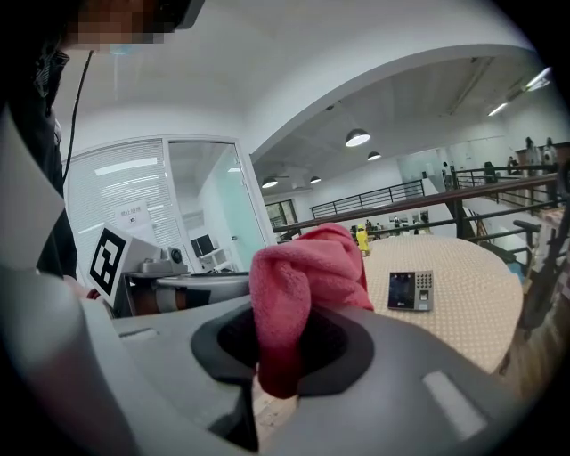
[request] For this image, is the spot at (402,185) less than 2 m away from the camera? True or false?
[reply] False
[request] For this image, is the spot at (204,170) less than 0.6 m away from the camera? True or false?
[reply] False
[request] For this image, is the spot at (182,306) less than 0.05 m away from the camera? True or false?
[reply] False
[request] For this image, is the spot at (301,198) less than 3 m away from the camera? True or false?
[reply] False
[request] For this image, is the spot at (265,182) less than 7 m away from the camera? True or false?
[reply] True
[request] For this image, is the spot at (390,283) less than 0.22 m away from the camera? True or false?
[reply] False
